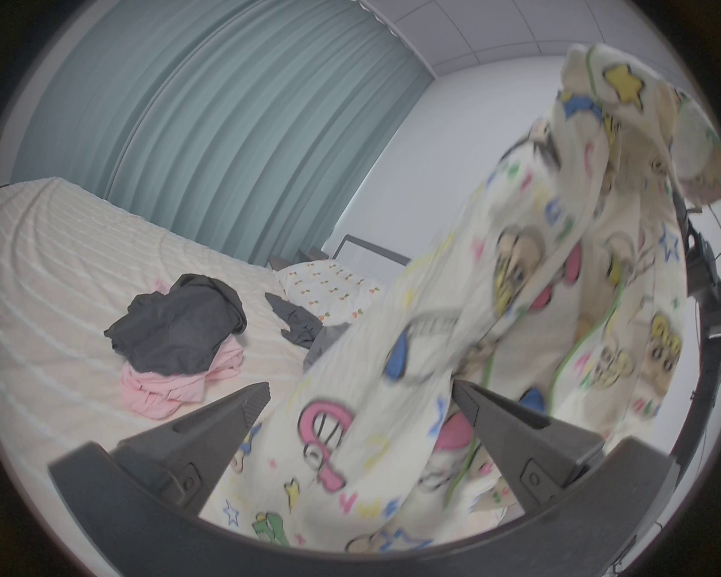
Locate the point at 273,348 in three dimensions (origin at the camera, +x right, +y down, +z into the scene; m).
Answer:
(-0.247, 0.171, 0.518)

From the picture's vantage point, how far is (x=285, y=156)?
116.8 cm

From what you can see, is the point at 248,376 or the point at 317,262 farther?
the point at 317,262

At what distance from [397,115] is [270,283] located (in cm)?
182.2

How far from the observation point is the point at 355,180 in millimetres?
1519

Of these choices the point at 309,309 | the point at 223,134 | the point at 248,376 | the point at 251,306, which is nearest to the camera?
the point at 248,376

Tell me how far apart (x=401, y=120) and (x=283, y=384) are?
2.15 m

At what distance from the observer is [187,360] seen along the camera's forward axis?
236 mm

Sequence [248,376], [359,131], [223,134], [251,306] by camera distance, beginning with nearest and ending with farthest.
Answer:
[248,376] → [251,306] → [223,134] → [359,131]

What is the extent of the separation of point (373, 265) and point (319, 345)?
0.57 metres

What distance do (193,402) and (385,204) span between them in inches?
50.62

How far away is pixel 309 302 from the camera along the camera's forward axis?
795mm

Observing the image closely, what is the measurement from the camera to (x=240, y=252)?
1301 mm

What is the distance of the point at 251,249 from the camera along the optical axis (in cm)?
134.5

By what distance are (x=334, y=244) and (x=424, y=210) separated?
2.554 ft

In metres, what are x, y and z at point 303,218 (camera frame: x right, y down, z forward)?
(-0.460, -0.571, 1.501)

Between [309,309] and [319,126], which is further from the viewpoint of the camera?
[319,126]

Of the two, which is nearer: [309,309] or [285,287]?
[309,309]

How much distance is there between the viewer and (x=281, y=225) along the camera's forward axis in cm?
142.1

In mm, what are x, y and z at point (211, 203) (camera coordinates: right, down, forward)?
(-995, -569, 1048)

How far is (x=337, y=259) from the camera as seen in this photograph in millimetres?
1321

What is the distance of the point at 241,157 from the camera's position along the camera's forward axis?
1.03m

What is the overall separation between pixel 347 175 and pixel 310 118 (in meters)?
0.54
